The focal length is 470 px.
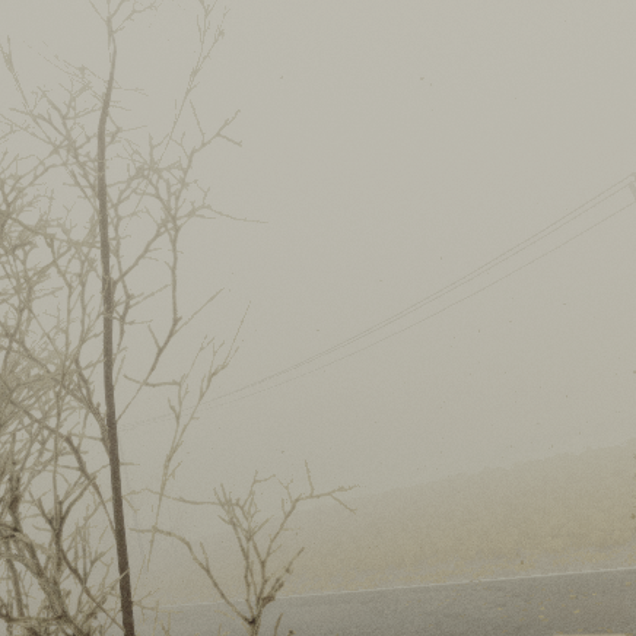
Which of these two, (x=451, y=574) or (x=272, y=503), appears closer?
(x=451, y=574)

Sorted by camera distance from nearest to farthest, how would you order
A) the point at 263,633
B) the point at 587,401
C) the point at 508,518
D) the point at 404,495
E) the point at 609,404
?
the point at 263,633 → the point at 508,518 → the point at 404,495 → the point at 609,404 → the point at 587,401

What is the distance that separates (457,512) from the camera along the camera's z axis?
909 inches

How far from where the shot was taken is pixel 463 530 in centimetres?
1934

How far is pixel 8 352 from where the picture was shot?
5.23 meters

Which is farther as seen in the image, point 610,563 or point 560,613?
point 610,563

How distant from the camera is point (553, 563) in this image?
13318mm

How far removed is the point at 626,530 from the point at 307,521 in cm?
2757

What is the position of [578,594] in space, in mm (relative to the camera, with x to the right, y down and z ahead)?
(6469, 6906, 10624)

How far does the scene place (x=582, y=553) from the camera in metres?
13.4

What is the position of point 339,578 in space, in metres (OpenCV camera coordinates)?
(0.99, 11.45, 19.73)

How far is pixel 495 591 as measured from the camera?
41.0 ft

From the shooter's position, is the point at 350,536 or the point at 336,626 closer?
the point at 336,626

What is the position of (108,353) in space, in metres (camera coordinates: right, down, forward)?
(-2.13, 0.41, 5.06)

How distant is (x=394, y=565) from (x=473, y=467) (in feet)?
83.0

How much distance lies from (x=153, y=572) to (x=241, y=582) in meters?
15.4

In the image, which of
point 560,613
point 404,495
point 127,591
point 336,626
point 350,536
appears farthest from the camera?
point 404,495

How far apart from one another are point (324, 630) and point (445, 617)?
4.06m

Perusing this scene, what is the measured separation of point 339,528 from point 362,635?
1796 centimetres
